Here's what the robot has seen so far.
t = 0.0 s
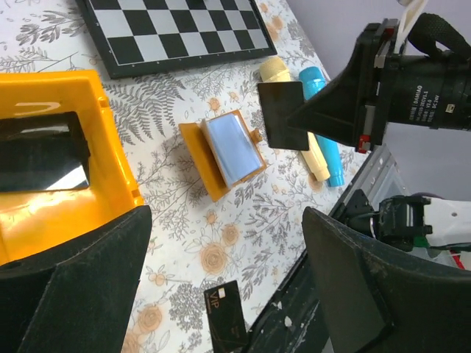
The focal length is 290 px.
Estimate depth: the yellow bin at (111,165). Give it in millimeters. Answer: I'd estimate 277 millimeters.
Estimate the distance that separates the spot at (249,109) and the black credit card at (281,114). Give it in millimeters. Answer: 161 millimeters or so.
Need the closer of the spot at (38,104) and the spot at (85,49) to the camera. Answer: The spot at (38,104) is closest.
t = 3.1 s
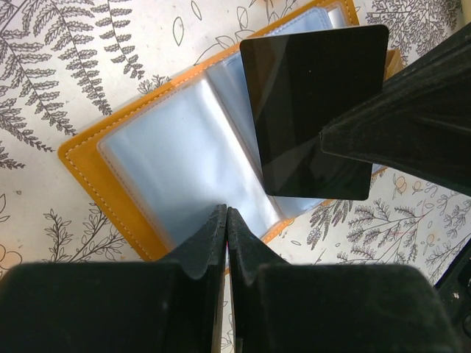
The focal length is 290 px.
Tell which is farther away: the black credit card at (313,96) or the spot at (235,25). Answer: The spot at (235,25), by depth.
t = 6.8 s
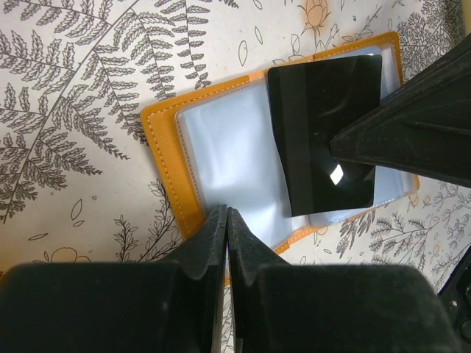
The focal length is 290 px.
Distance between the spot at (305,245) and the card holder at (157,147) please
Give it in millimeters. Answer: Estimated: 116 millimeters.
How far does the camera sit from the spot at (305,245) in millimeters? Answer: I'd estimate 188 millimeters.
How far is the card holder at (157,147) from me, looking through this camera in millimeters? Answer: Around 132 millimeters.
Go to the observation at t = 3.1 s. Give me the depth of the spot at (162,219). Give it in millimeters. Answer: The spot at (162,219) sits about 142 millimeters away.
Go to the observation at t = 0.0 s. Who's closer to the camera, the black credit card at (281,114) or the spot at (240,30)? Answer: The black credit card at (281,114) is the nearer one.
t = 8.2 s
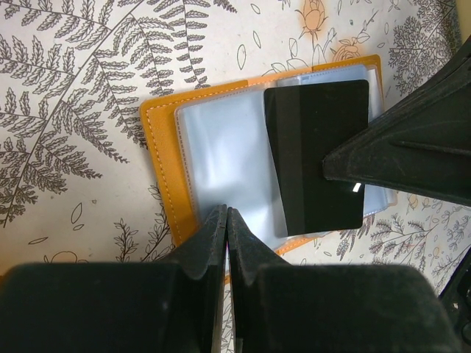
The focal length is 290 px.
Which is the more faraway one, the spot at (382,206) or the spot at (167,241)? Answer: The spot at (382,206) is the more distant one.
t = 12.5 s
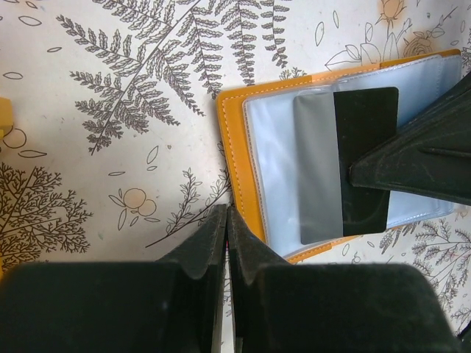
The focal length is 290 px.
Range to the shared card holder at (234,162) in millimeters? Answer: It's roughly 145 millimeters from the lens.
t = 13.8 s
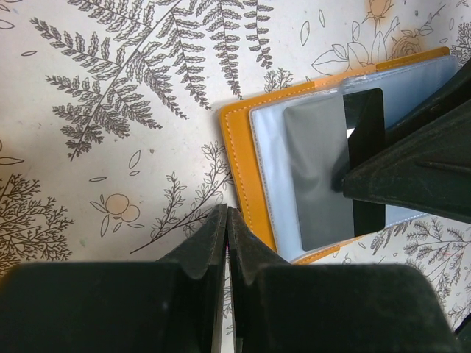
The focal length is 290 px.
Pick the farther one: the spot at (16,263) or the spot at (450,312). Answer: Probably the spot at (450,312).
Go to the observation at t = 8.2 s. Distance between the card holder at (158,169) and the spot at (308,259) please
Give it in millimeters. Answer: It comes to 117 millimeters.
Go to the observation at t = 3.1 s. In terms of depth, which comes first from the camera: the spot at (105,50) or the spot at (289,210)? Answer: That's the spot at (105,50).
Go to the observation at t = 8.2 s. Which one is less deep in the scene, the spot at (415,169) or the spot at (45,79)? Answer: The spot at (45,79) sits closer.
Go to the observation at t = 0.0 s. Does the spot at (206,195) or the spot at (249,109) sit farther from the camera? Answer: The spot at (249,109) sits farther back.
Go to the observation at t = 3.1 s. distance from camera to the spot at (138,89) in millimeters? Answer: About 133 millimeters from the camera.
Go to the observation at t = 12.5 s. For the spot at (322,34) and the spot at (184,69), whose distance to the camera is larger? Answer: That would be the spot at (322,34).
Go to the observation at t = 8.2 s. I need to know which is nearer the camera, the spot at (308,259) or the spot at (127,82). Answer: That's the spot at (127,82).
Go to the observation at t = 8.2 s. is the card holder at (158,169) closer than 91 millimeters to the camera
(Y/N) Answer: N.
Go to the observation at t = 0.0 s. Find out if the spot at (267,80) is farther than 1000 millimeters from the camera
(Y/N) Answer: N.
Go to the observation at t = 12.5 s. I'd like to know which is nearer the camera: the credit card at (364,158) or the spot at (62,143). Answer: The spot at (62,143) is nearer.
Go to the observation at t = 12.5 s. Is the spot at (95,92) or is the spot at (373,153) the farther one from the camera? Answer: Farther: the spot at (373,153)
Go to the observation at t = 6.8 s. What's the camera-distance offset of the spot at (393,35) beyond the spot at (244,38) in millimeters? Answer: 43 millimeters, approximately.
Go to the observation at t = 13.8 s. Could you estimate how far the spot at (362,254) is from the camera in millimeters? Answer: Somewhere near 197 millimeters.
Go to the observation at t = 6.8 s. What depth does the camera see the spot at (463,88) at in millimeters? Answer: About 120 millimeters from the camera.
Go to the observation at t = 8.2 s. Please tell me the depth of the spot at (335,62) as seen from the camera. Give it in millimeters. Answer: 178 millimeters.
